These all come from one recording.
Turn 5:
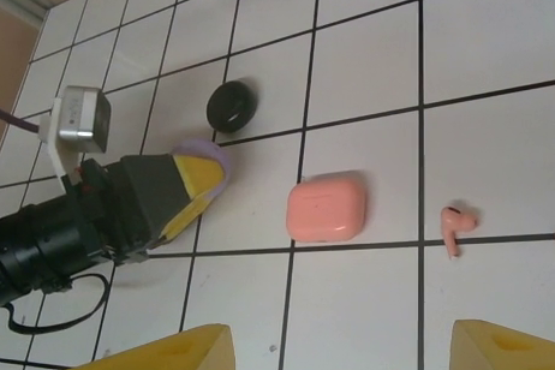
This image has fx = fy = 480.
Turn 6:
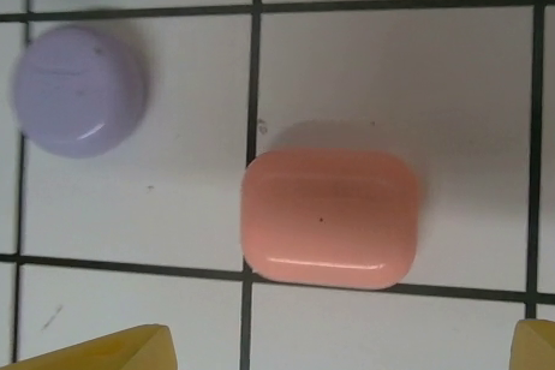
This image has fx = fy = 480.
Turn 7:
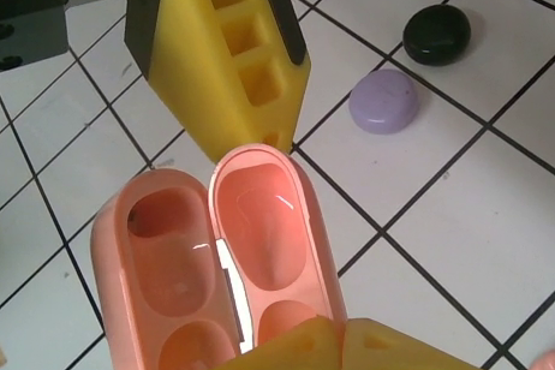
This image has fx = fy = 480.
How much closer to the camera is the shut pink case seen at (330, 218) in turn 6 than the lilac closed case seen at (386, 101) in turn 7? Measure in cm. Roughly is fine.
18 centimetres
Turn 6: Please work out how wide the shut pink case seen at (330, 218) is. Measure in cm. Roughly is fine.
approximately 6 centimetres
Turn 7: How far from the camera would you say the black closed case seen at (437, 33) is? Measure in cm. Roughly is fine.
approximately 34 centimetres
